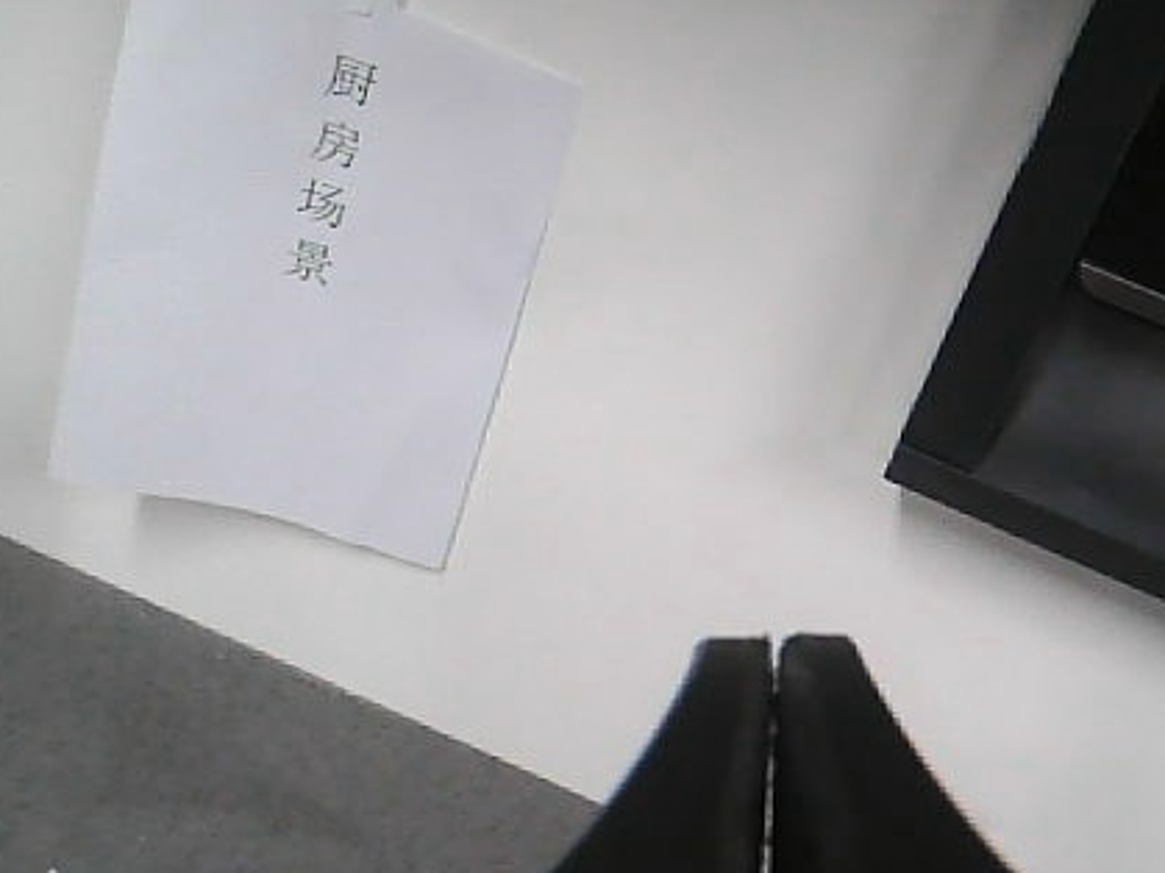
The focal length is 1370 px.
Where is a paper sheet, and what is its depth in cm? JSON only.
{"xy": [326, 184], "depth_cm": 68.4}
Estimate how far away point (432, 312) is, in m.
0.71
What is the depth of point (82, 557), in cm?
83.0
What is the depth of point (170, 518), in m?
0.81
